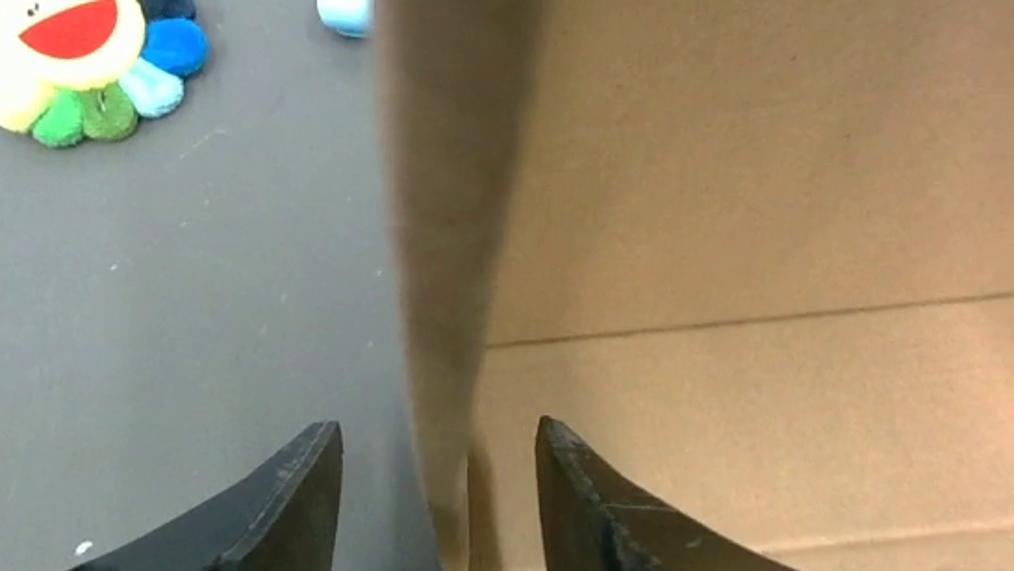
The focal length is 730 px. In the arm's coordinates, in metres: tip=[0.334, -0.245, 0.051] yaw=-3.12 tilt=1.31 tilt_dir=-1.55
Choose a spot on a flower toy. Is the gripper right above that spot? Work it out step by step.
Flower toy: at (89, 39)
Spot straight below the gripper: (437, 479)
Gap right in the image ≈ -0.105 m
Gap up in the image ≈ 0.131 m
Image right, in the arm's axes = (cos(yaw), sin(yaw)) = (cos(-3.12), sin(-3.12)) = (-1.000, -0.022)
Image up, in the arm's axes = (-sin(yaw), cos(yaw)) = (0.022, -1.000)
Move = gap right · image right + gap up · image up = -0.105 · (-1.000, -0.022) + 0.131 · (0.022, -1.000) = (0.108, -0.129) m
New position = tip + move = (0.334, -0.245) + (0.108, -0.129) = (0.442, -0.374) m
Length of the move = √(0.108² + (-0.129)²) = 0.168 m
Lined up (within 0.02 m)? 0.168 ≥ 0.02, so no
